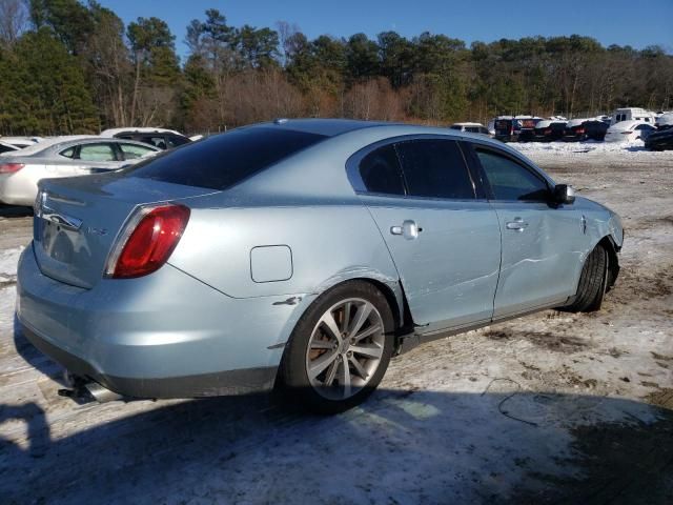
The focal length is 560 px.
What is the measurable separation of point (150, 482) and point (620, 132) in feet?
108

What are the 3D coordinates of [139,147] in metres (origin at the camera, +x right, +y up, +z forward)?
(-3.52, 1.87, 10.06)

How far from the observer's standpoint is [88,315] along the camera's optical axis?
2393 mm

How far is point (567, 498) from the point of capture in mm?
2385

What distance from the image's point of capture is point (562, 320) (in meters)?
4.55

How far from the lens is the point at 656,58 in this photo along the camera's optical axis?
73.7 metres

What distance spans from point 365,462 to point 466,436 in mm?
567

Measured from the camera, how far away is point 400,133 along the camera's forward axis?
3.40m

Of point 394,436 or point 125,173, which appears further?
point 125,173

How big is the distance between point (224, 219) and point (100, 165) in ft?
25.5

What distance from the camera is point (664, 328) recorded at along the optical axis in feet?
14.3

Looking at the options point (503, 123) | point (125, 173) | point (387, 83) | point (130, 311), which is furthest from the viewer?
point (387, 83)

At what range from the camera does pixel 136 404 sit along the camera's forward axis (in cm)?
311

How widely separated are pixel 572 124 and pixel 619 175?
20840mm

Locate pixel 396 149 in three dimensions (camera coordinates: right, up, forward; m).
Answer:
(0.36, 0.61, 3.32)

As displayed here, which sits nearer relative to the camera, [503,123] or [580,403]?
[580,403]

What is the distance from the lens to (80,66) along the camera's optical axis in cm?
5825

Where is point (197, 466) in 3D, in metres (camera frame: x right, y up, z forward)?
(-0.63, -0.97, 2.56)

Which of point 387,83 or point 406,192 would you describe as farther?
point 387,83

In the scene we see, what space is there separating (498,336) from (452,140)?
152cm

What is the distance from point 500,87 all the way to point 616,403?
69.0 metres

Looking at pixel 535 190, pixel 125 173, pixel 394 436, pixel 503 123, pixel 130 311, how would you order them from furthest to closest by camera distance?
pixel 503 123 > pixel 535 190 > pixel 125 173 > pixel 394 436 > pixel 130 311

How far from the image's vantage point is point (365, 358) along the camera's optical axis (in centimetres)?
313
